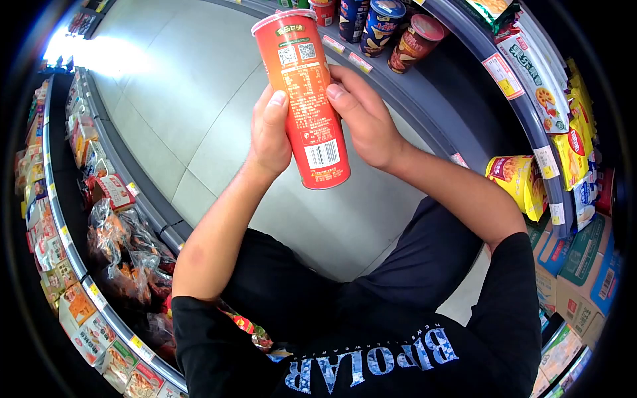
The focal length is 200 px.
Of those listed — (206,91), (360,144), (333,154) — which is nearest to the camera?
(360,144)

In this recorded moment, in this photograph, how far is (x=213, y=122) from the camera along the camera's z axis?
644mm

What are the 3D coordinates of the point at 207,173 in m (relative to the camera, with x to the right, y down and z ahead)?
(-0.416, -0.119, 0.681)

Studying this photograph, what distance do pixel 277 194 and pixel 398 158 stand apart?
53.2 centimetres

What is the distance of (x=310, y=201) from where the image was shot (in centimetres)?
69.5

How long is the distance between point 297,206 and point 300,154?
47.9 centimetres

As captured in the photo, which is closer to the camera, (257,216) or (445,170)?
(445,170)

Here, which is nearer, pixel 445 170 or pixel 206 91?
pixel 445 170

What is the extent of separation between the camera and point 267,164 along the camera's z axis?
234 mm

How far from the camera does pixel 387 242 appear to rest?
71.0 centimetres

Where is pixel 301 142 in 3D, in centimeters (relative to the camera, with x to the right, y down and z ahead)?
(-1.7, -6.8, 21.4)

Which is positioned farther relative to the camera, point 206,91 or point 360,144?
point 206,91

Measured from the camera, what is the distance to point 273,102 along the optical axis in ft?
0.589

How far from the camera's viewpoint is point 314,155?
8.69 inches

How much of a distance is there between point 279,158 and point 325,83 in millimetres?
98

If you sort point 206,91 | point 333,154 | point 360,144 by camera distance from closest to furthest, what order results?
point 360,144 → point 333,154 → point 206,91

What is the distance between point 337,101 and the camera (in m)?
0.184

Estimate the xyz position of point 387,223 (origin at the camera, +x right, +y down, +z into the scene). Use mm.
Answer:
(252, 65, 699)

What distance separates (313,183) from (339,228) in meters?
0.488

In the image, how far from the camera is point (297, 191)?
69.0 centimetres

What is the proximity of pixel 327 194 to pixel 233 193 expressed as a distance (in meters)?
0.469

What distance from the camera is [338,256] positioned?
2.401 feet

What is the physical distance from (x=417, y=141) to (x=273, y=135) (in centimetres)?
59.9
